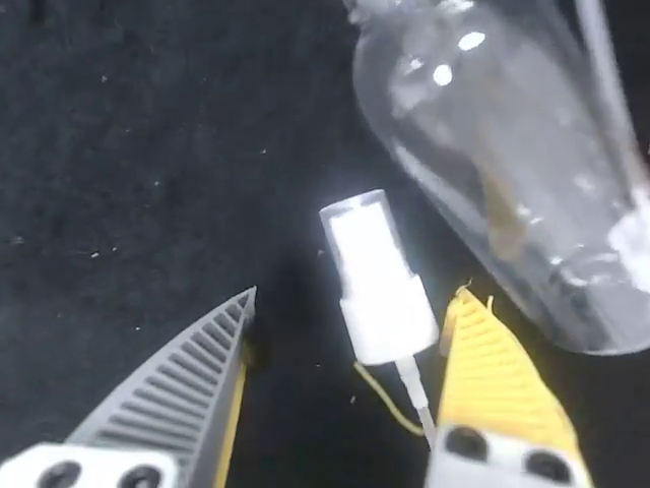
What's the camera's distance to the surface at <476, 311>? Roughly 4.8 inches.
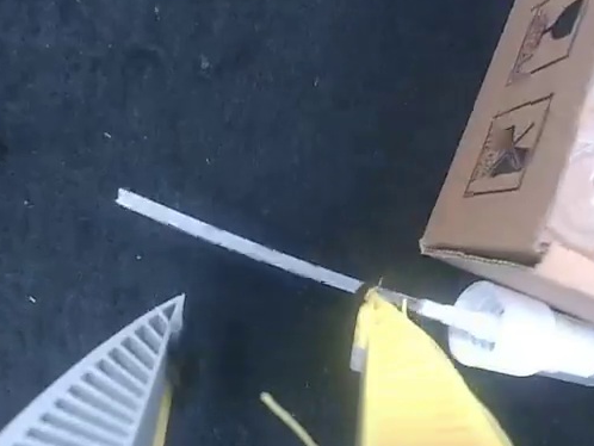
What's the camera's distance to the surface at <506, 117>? Roughly 5.8 inches.
